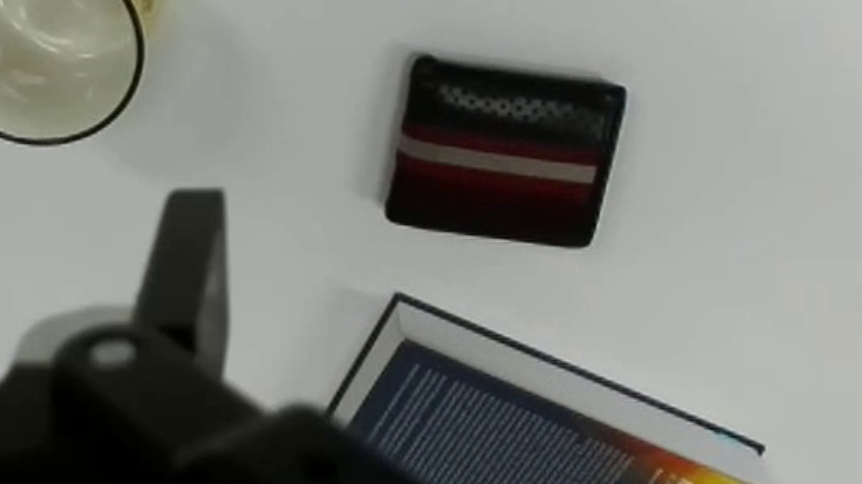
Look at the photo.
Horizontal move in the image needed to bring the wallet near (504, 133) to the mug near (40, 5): left.
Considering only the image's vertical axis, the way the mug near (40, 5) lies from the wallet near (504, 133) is up.
